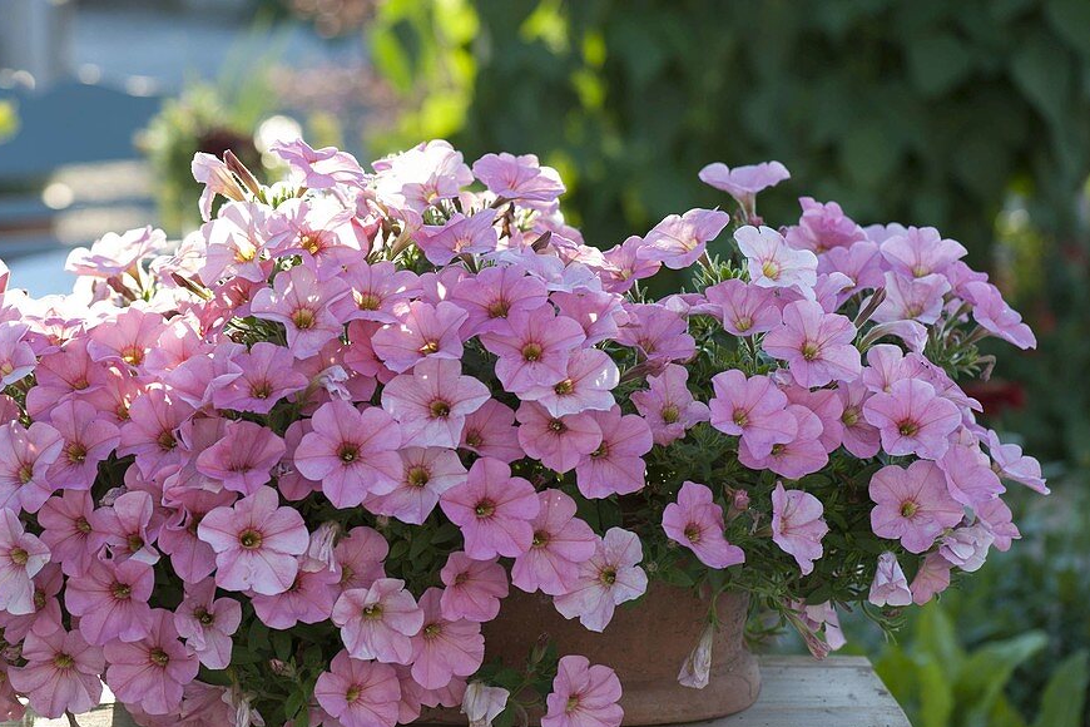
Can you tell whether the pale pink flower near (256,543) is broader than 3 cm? yes
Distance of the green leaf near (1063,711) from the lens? Maybe 188 cm.
